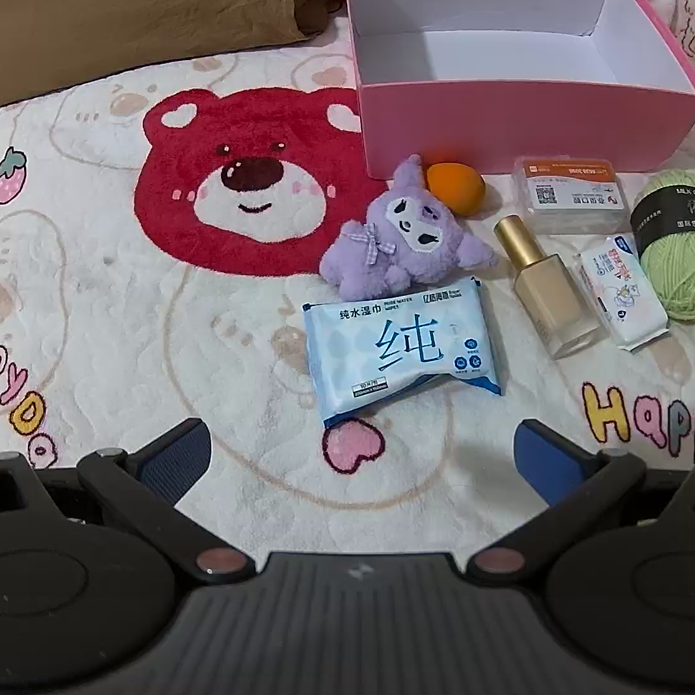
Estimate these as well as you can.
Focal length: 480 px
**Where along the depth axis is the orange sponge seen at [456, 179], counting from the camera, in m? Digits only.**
0.345

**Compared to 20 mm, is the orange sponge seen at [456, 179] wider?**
yes

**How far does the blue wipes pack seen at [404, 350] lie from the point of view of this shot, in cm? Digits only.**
30.2

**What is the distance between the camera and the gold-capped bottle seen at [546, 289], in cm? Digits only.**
31.3

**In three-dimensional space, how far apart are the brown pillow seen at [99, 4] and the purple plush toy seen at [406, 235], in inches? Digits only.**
17.8

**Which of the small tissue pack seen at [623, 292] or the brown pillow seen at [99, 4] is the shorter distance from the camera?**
small tissue pack

